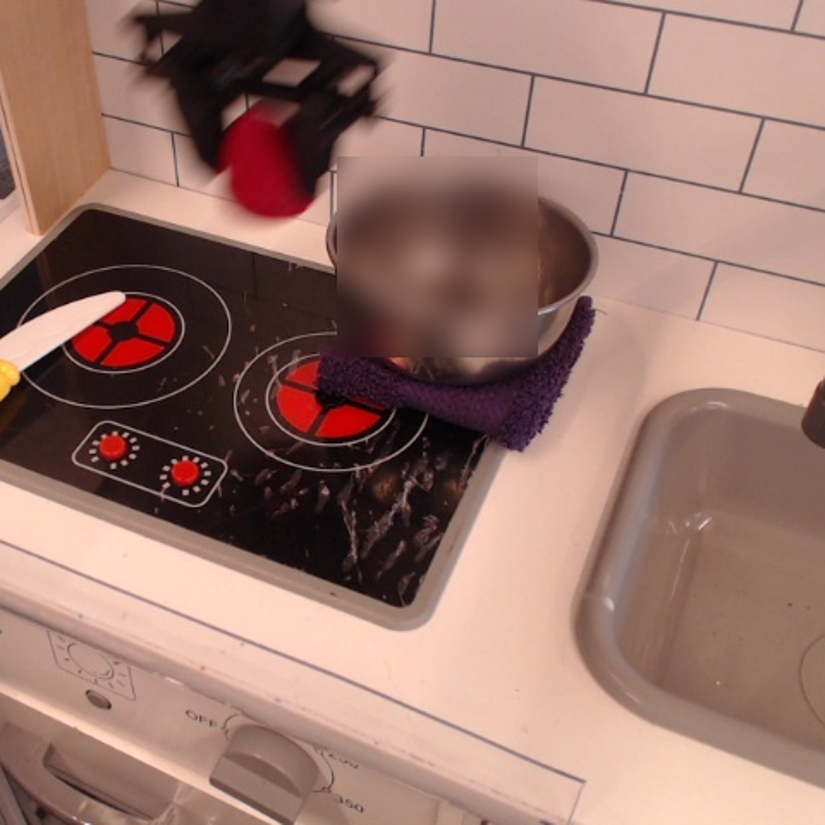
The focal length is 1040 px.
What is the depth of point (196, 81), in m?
0.410
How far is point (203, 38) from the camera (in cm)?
39.6
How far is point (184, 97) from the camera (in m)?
0.415
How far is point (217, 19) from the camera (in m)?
0.384
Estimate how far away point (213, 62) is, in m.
0.417
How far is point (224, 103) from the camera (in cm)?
43.5
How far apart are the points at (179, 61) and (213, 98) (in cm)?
2.1
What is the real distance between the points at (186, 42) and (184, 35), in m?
0.003
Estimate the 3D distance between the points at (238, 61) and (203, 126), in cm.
3.9
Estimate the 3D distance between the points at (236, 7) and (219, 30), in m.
0.013
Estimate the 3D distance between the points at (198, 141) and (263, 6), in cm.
7.5
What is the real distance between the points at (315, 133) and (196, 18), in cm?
6.4
